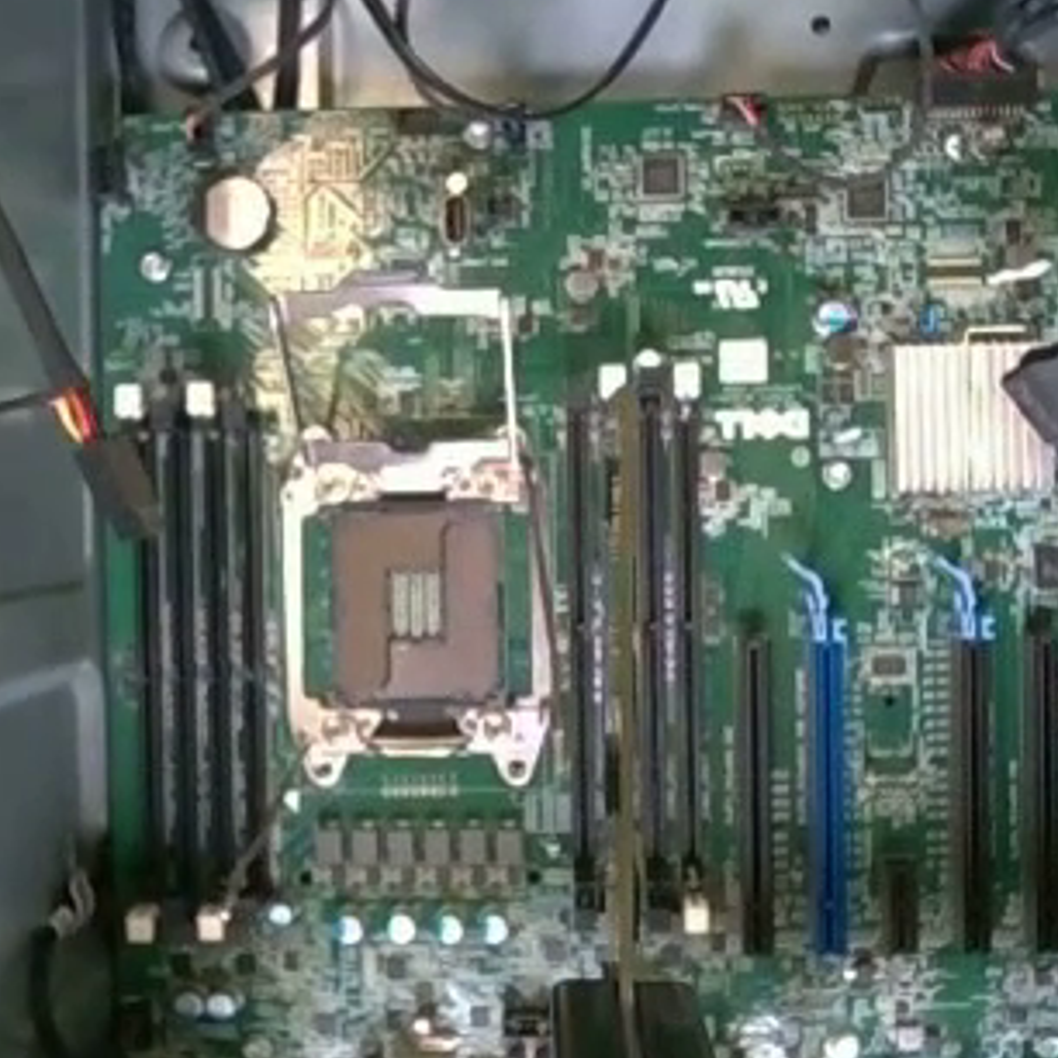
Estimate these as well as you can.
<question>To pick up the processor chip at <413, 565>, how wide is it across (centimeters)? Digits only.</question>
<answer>4.8</answer>
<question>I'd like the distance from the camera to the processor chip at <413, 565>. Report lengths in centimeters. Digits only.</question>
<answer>39.8</answer>
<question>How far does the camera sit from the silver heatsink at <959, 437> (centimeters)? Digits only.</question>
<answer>38.2</answer>
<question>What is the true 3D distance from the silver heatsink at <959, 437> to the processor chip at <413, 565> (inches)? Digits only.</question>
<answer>6.3</answer>
